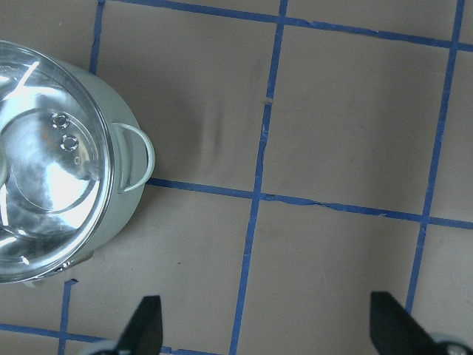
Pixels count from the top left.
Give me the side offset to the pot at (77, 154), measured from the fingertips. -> The left/right displacement of the pot at (77, 154) relative to the tool tip is 215 millimeters left.
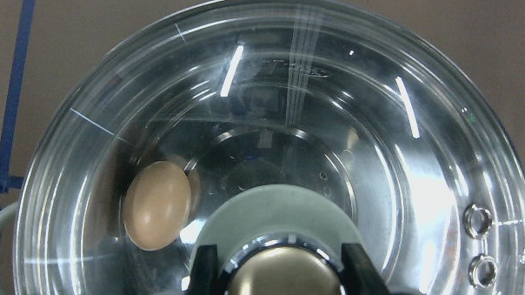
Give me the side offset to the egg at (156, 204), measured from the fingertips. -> The left/right displacement of the egg at (156, 204) relative to the tool tip is 70 millimeters left.
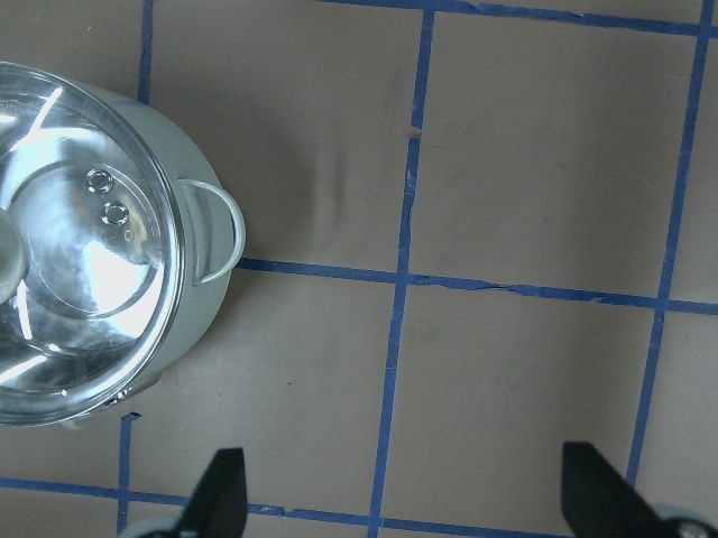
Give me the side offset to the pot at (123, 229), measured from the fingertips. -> The left/right displacement of the pot at (123, 229) relative to the tool tip is 211 millimeters left.
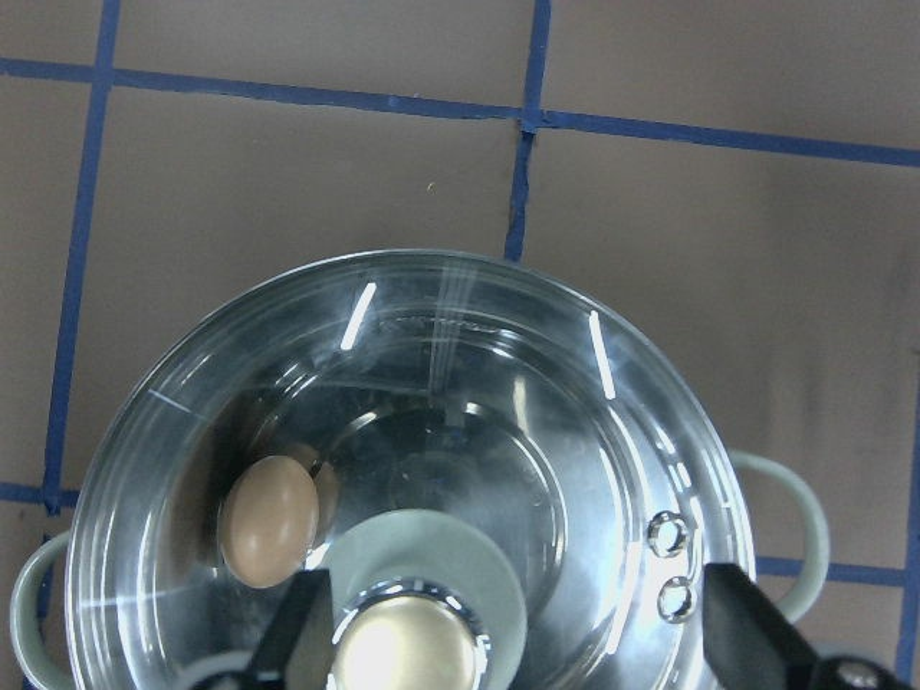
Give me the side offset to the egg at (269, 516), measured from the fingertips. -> The left/right displacement of the egg at (269, 516) relative to the tool tip is 98 millimeters left.
